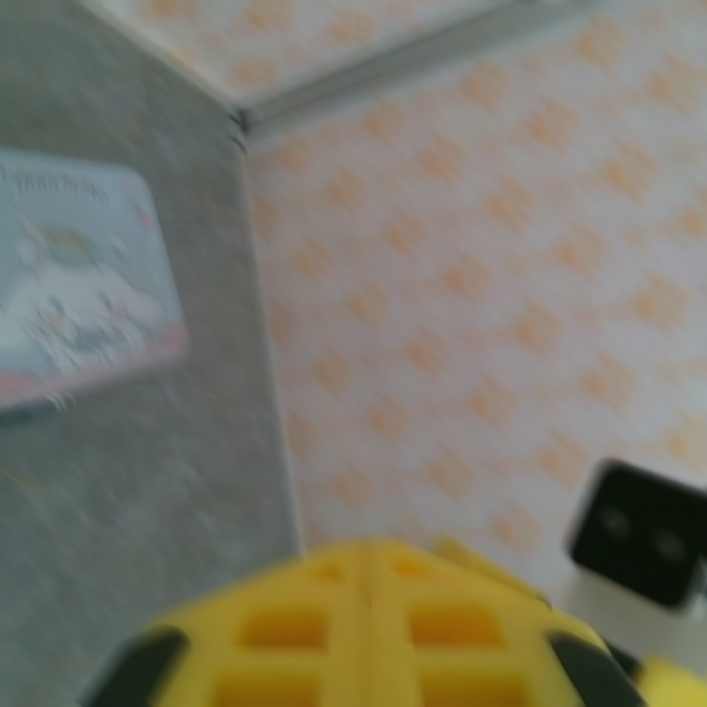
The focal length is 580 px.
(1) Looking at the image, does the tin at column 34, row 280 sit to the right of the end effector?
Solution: no
